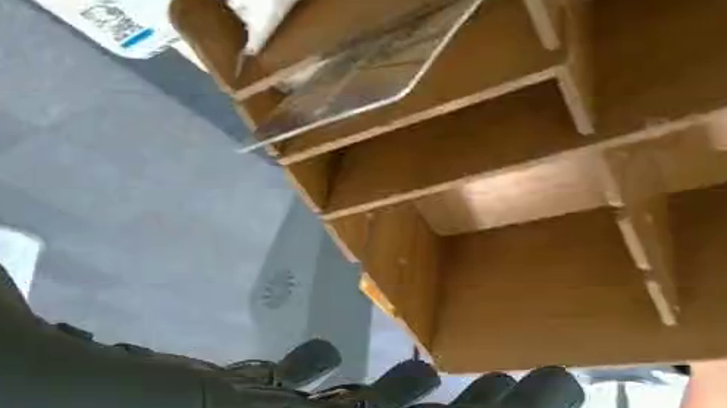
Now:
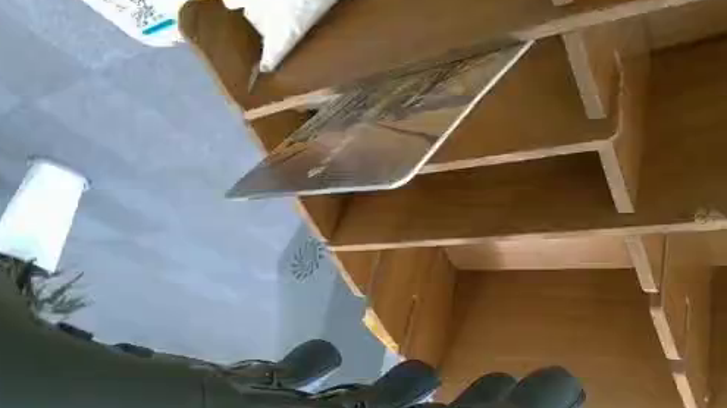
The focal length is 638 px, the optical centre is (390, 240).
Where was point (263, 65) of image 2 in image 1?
[249, 49]
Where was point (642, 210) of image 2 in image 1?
[600, 131]
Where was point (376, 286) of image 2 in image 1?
[369, 251]
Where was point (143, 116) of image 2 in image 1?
[97, 168]
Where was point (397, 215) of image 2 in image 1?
[381, 175]
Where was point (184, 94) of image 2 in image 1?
[138, 141]
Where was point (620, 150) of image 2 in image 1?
[575, 74]
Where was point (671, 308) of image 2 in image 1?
[637, 220]
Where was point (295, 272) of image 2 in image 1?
[268, 303]
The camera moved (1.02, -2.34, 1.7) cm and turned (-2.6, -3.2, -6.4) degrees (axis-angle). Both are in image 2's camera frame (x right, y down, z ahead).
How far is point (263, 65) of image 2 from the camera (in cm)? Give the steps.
In image 1: (249, 49)
Lens distortion: small
With the camera's turn undone = (249, 49) rotated by (2.6, 3.2, 6.4) degrees = (308, 6)
Disparity in y = 6 - 65 = -59 px
Pixels from centre = 6 - 240 = -234 px
Depth = (focal length · move down - pixels from centre · move ahead) / disparity = (638 · (-2.34) - (-234) · 1.7) / (-59) = (-1492.92 - (-397.8)) / (-59) = -1095.12 / (-59) = 18.6 cm
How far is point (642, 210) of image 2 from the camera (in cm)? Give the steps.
In image 1: (600, 131)
Lens distortion: small
With the camera's turn undone = (600, 131) rotated by (2.6, 3.2, 6.4) degrees = (655, 125)
Disparity in y = 125 - 210 = -85 px
Pixels from centre = 125 - 240 = -115 px
Depth = (focal length · move down - pixels from centre · move ahead) / disparity = (638 · (-2.34) - (-115) · 1.7) / (-85) = (-1492.92 - (-195.5)) / (-85) = -1297.42 / (-85) = 15.3 cm
